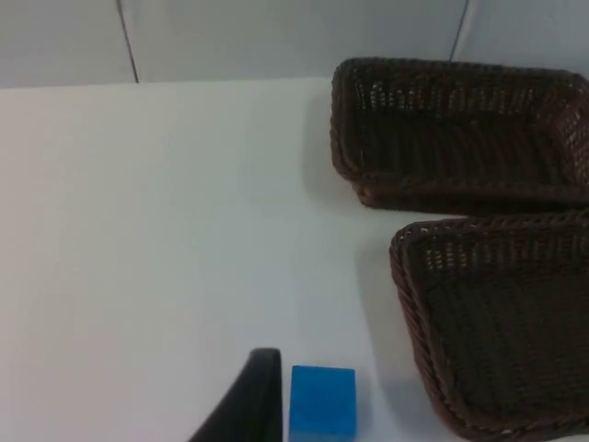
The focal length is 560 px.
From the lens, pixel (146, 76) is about 69.5 cm away.
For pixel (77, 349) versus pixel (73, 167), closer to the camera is pixel (77, 349).
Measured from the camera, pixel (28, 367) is 47.5 cm away.
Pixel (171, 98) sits 68.8 cm from the camera.
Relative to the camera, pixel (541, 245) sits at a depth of 52.3 cm.
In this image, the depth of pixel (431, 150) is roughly 62.9 cm.
